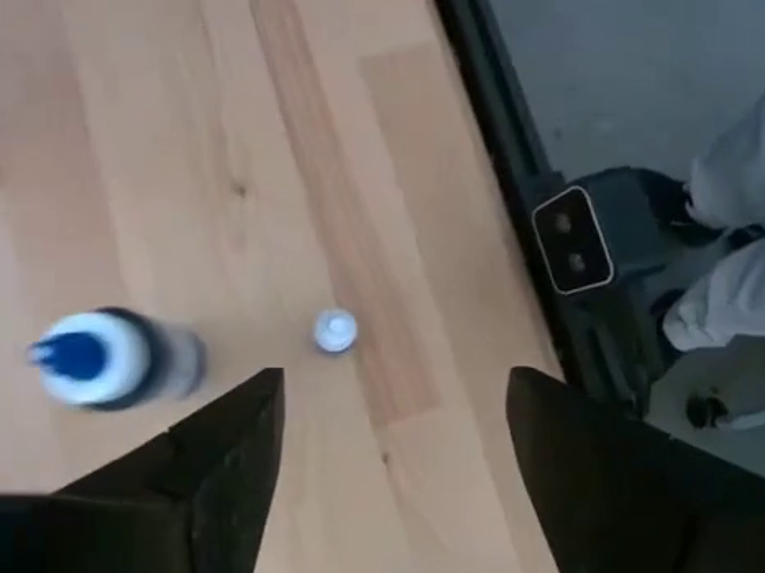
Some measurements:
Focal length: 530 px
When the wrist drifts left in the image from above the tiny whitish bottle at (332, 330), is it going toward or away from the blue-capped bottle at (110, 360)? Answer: toward
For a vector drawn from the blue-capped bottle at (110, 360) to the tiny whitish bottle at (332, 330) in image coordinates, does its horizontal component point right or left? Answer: right
